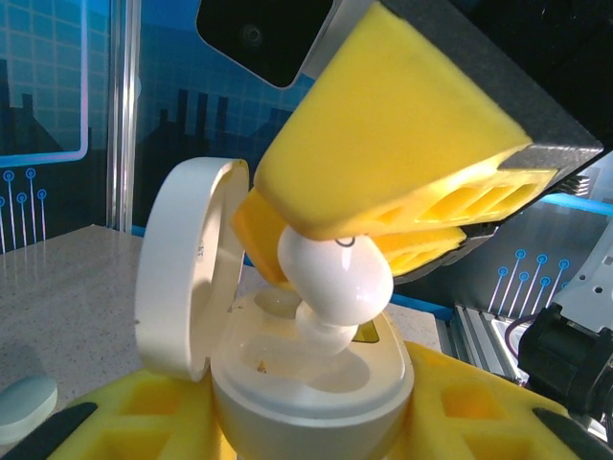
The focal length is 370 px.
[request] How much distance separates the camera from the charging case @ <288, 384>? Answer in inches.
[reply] ~2.3 in.
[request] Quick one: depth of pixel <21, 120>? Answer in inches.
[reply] ~22.9 in.
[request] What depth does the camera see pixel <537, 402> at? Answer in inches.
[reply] ~2.5 in.
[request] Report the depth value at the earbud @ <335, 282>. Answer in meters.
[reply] ~0.056 m.
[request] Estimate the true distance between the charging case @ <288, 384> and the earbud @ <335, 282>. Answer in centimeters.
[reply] ~1.8 cm.
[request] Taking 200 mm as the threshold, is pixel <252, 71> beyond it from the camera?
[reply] Nope.
